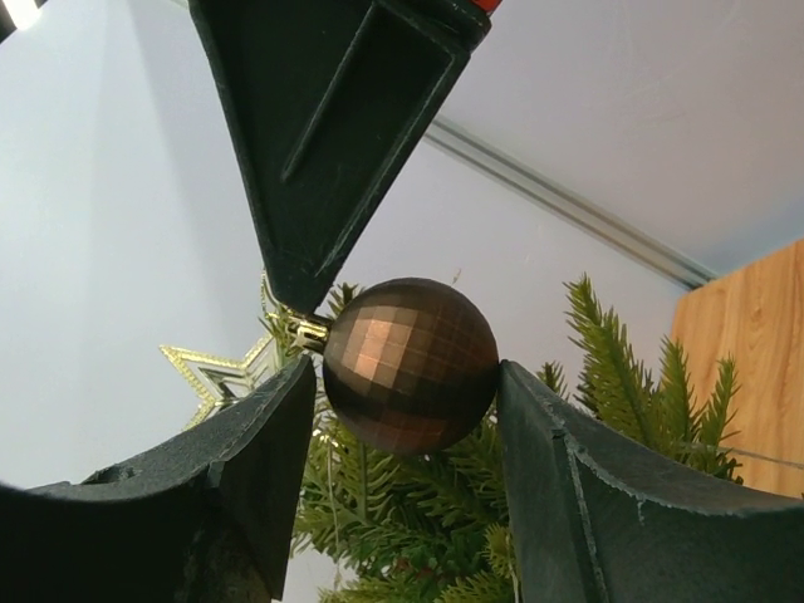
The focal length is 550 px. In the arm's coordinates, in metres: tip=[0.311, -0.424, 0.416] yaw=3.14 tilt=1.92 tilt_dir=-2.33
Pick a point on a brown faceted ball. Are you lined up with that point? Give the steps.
Brown faceted ball: pixel (410, 354)
Where the gripper would land if lowered vertically: (405, 370)
Gap right in the picture ≈ 0.007 m
Gap up in the picture ≈ -0.020 m (as if seen from straight overhead; perspective puts the point's pixel above the landing spot)
Picture right, in the arm's axes = (cos(yaw), sin(yaw)) = (cos(3.14), sin(3.14)) = (-1.000, 0.002)
Picture up, in the arm's axes = (-sin(yaw), cos(yaw)) = (-0.002, -1.000)
Move = gap right × picture right + gap up × picture up = 0.007 × (-1.000, 0.002) + (-0.020) × (-0.002, -1.000) = (-0.007, 0.020) m
Goal = tip + move = (0.311, -0.424) + (-0.007, 0.020) = (0.304, -0.404) m
Distance to move = √((-0.007)² + 0.020²) = 0.021 m
Lined up (within 0.02 m)? 0.021 ≥ 0.02, so no
